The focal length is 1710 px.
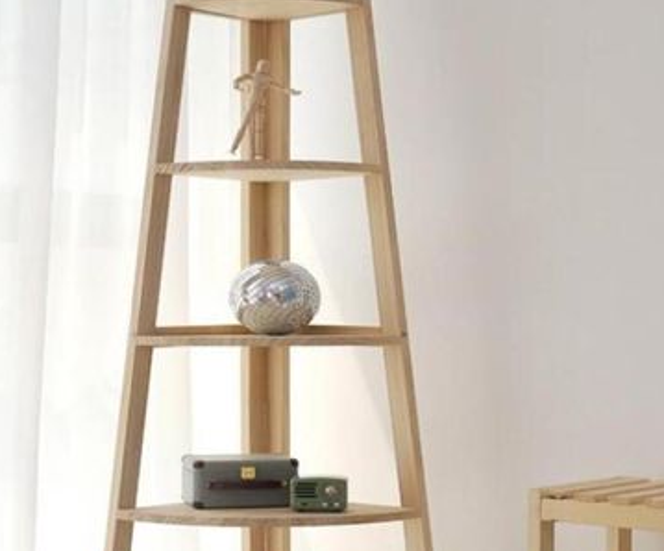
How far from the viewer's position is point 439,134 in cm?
344

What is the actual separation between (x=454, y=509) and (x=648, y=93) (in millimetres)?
902

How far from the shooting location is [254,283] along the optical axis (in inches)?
124

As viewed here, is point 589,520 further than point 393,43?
No

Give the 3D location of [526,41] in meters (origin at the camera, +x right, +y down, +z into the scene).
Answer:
(0.37, -0.45, 3.31)

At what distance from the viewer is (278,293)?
10.2ft

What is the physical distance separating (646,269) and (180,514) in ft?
3.13

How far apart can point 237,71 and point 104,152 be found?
0.43m

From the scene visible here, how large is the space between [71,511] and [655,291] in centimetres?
119

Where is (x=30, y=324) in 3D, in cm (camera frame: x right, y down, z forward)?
(-56, 9, 319)

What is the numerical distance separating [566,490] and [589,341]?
0.50m

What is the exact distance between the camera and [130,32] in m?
3.45

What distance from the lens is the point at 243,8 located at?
3.25 metres

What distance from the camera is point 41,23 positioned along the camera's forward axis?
10.6 ft

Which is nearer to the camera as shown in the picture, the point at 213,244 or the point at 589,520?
the point at 589,520

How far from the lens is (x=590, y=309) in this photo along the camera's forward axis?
10.5 ft

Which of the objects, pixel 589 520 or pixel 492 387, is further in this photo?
pixel 492 387

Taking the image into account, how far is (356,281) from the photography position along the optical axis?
3.56 m

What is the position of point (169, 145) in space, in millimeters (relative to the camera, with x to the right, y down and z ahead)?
(-301, -241, 3174)

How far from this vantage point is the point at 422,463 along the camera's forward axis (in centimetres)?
326

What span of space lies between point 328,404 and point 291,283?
539 mm
